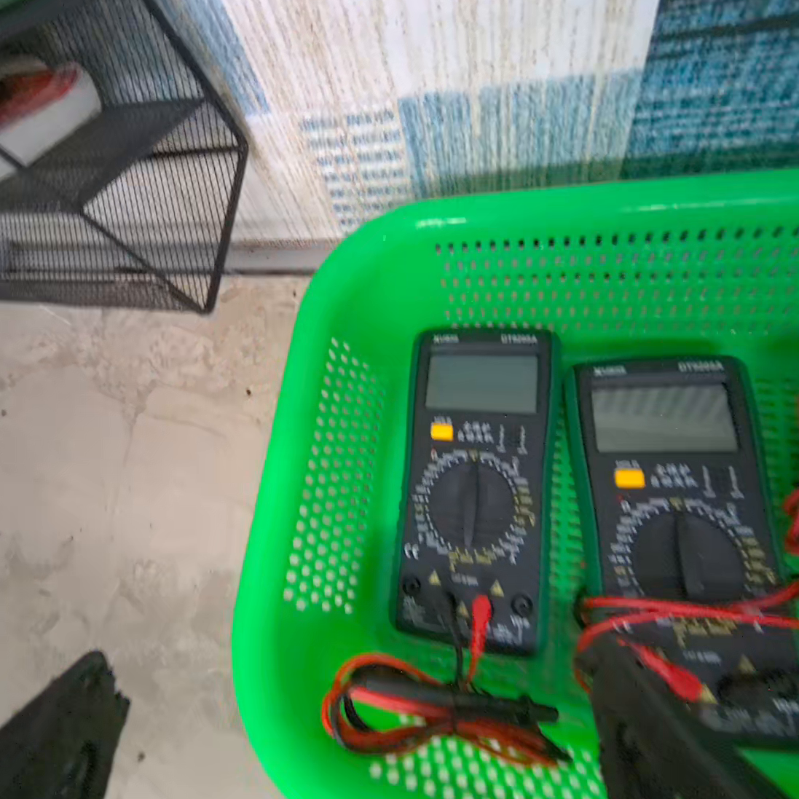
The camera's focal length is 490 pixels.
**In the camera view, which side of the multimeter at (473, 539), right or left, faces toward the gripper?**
left

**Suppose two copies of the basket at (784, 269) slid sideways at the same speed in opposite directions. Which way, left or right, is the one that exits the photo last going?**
left

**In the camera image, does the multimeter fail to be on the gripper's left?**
yes

